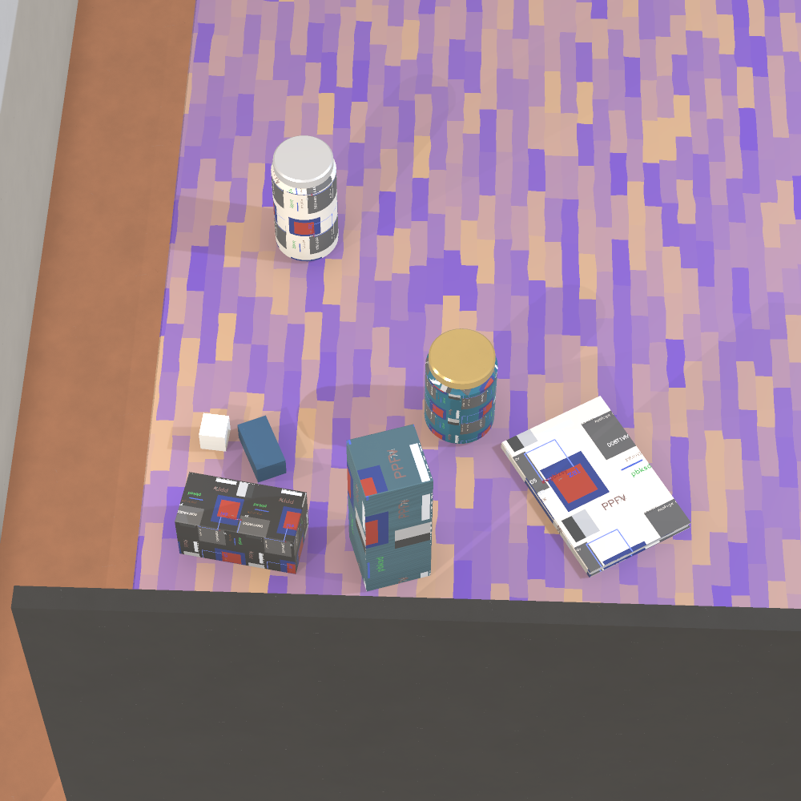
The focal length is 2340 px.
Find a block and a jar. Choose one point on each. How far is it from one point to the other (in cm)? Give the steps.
Block: pixel (262, 448), depth ~ 258.1 cm
Jar: pixel (304, 198), depth ~ 264.8 cm
Difference in the image plane ~ 28.6 cm
Depth difference = 264.8 - 258.1 = 6.7 cm
Total distance = sqrt(difference in the image plane**2 + depth difference**2) = sqrt(28.6**2 + 6.7**2) = 29.4 cm
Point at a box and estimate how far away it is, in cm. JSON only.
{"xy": [389, 507], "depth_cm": 237.9}
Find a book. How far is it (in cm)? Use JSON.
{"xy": [595, 485], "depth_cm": 257.5}
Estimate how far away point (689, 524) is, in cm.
256.2
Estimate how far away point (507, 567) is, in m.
2.531
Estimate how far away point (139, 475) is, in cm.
330.3
